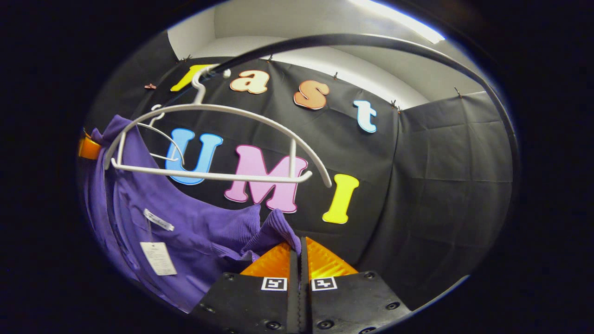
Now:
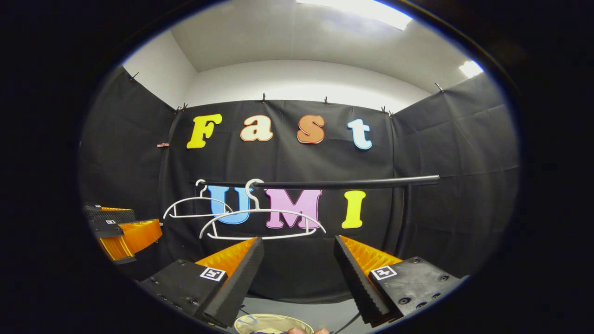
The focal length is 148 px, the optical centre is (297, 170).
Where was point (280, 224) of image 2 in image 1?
[243, 197]
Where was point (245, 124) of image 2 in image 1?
[240, 75]
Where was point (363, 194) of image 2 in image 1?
[356, 182]
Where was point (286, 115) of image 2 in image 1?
[288, 76]
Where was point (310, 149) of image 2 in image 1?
[305, 114]
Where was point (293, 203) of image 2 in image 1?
[267, 171]
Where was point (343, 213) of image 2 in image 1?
[327, 201]
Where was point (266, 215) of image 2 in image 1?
[228, 182]
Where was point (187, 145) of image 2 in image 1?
[171, 88]
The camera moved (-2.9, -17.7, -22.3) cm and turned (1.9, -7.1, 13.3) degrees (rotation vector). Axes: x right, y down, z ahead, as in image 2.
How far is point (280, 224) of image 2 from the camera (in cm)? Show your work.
Same point in image 1: (243, 197)
Lens distortion: too large to triangulate
Estimated depth ~ 86.1 cm
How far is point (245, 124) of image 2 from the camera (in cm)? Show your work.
Same point in image 1: (240, 75)
Lens distortion: too large to triangulate
Estimated depth ~ 99.0 cm
